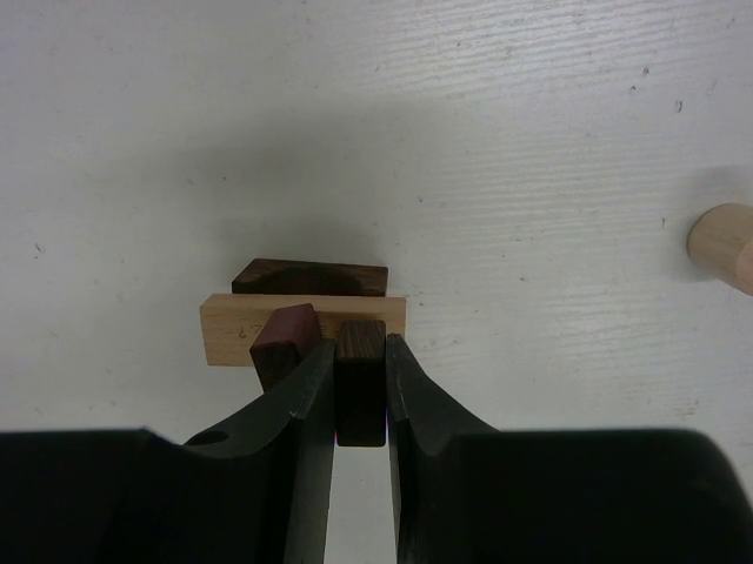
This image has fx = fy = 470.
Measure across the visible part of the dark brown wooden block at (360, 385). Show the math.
Real size ≈ 4.0 cm
Edge pixels: (360, 321), (360, 445)
Size in pixels = 445 - 321 = 124 px
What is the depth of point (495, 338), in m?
0.213
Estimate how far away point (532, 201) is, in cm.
18.9
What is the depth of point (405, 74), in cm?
17.5
